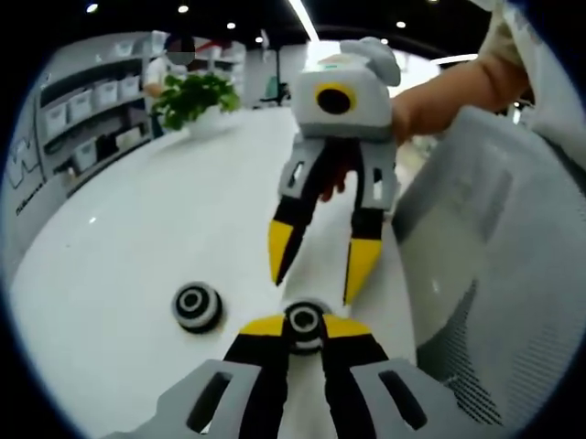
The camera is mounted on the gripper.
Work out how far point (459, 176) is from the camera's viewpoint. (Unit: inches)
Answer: 6.5
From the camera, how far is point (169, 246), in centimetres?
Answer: 19.8
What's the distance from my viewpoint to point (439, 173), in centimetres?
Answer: 18.8
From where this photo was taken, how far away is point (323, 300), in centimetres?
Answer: 15.3
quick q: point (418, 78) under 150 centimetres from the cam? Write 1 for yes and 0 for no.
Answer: 0
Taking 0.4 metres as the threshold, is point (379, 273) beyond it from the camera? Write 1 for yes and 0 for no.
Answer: 0
